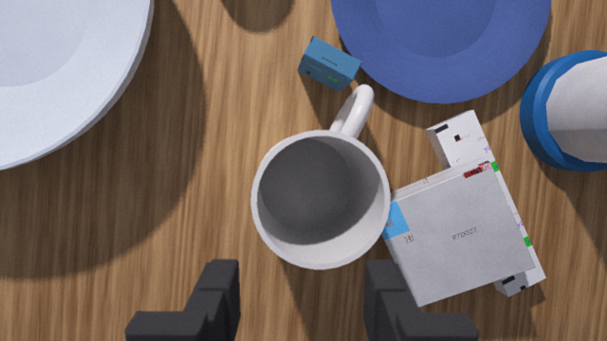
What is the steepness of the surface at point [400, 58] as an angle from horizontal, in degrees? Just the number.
25
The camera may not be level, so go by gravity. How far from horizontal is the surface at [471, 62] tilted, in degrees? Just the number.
24
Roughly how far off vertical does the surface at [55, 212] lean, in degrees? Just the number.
90
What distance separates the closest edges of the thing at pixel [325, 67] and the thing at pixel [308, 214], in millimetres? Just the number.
5
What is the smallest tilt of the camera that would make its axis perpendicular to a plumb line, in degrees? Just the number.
84
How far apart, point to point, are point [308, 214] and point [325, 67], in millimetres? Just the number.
110
